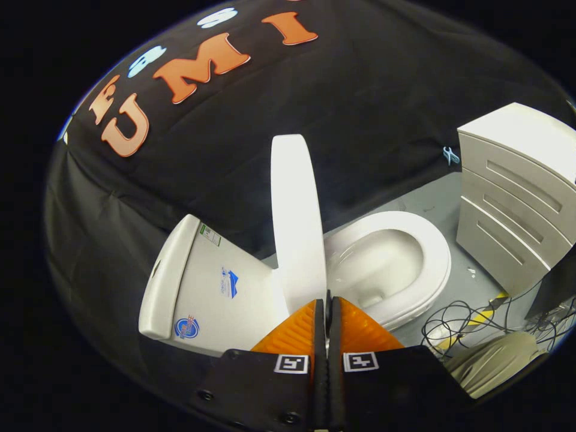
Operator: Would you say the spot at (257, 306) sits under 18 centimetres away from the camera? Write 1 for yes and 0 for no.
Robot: 0
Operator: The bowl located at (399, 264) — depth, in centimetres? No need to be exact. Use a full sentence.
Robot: The distance from the camera to the bowl located at (399, 264) is 51 centimetres.
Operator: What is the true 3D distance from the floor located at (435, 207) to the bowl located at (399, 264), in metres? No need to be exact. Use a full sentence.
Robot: Taking depth into account, the floor located at (435, 207) and the bowl located at (399, 264) are 0.61 metres apart.
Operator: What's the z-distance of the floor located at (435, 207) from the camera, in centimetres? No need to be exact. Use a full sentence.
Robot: The camera sees the floor located at (435, 207) at a depth of 85 centimetres.
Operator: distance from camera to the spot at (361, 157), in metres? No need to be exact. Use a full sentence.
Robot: Relative to the camera, the spot at (361, 157) sits at a depth of 0.92 metres.
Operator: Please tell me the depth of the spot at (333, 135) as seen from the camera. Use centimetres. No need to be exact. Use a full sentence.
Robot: From where the picture was taken, the spot at (333, 135) is about 83 centimetres away.
